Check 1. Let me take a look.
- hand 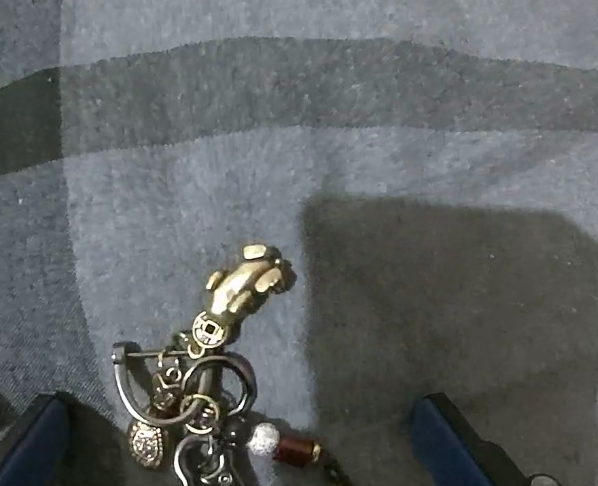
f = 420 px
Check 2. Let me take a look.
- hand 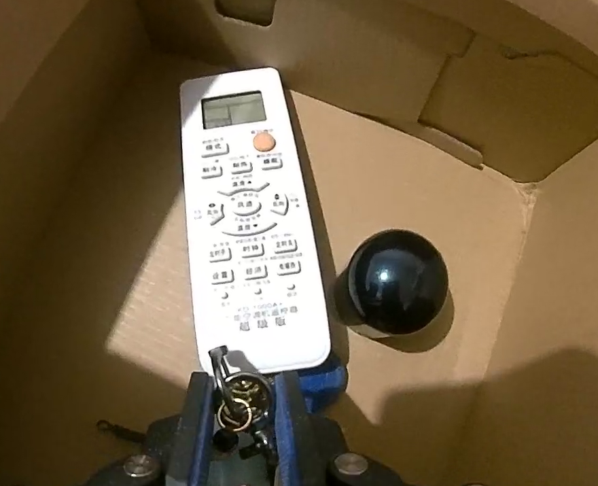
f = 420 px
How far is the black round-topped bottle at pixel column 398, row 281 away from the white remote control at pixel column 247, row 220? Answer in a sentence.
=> The distance is about 6.0 centimeters.
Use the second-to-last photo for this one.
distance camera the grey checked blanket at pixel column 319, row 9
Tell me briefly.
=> Estimated at 10.9 centimeters.
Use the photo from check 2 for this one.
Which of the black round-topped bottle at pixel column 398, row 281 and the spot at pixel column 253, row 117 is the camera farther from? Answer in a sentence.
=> That would be the spot at pixel column 253, row 117.
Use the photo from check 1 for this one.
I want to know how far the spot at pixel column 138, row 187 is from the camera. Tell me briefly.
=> Estimated at 9.8 centimeters.
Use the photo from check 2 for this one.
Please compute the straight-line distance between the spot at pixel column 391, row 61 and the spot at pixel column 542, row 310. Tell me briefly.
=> Looks like 11.5 centimeters.
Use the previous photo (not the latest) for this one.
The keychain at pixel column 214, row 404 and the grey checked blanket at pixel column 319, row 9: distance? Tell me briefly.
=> Straight line: 11.1 centimeters.
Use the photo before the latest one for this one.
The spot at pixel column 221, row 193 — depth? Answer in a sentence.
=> The spot at pixel column 221, row 193 sits about 10.0 centimeters away.
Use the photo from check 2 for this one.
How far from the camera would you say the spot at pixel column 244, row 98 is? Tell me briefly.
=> Maybe 17.9 centimeters.
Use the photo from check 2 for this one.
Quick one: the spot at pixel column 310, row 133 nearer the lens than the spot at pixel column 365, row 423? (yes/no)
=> No
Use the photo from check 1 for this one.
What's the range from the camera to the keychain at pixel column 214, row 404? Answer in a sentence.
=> The keychain at pixel column 214, row 404 sits about 9.2 centimeters away.
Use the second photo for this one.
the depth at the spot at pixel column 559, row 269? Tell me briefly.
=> 14.3 centimeters or so.
